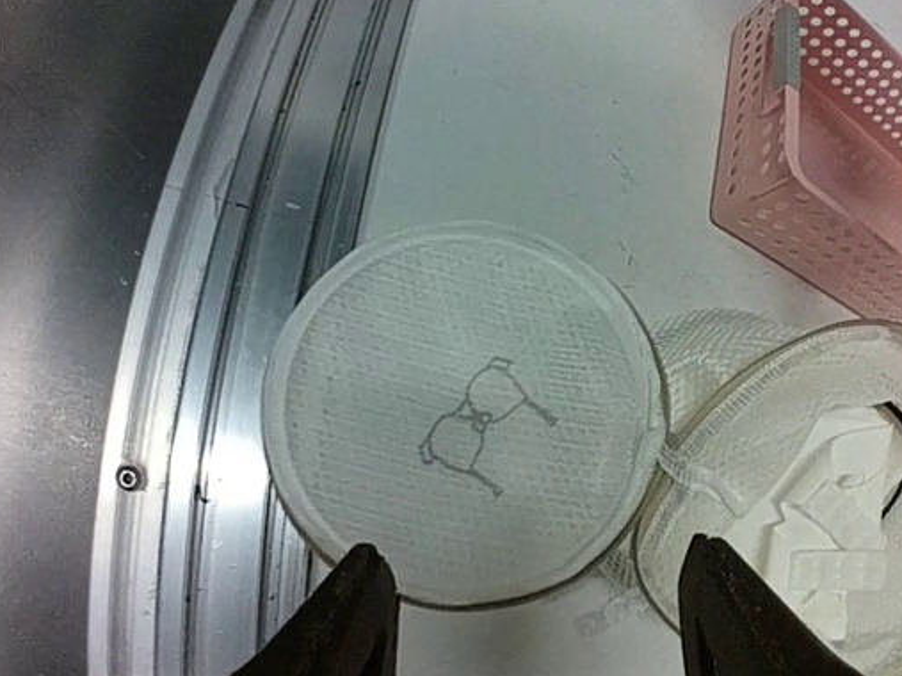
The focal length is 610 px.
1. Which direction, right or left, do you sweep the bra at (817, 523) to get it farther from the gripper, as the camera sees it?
right
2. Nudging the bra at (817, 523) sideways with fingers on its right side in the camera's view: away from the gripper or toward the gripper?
toward the gripper
